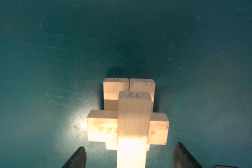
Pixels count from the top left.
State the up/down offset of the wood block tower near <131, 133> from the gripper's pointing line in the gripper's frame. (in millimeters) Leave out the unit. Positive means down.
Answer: -13
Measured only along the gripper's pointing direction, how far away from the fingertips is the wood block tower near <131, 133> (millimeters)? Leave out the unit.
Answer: 6
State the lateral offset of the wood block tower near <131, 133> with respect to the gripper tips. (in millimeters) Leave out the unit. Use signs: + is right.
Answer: +7
